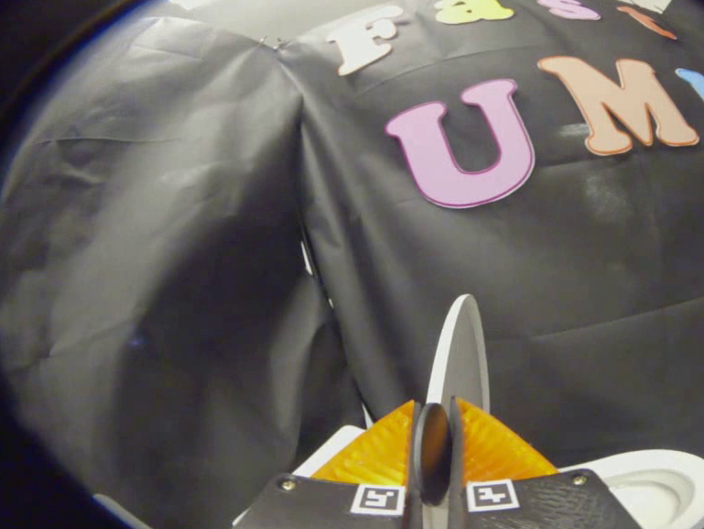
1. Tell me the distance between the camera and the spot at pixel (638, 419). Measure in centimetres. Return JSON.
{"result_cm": 37.4}
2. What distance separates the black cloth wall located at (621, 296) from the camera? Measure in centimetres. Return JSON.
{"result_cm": 43.7}
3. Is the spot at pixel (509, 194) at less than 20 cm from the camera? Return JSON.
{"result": false}
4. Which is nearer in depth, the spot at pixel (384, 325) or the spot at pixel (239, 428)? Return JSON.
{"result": "spot at pixel (239, 428)"}
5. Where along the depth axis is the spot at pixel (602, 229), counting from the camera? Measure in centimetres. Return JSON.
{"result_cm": 45.9}
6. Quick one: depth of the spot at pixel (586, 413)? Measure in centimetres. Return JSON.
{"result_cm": 46.4}
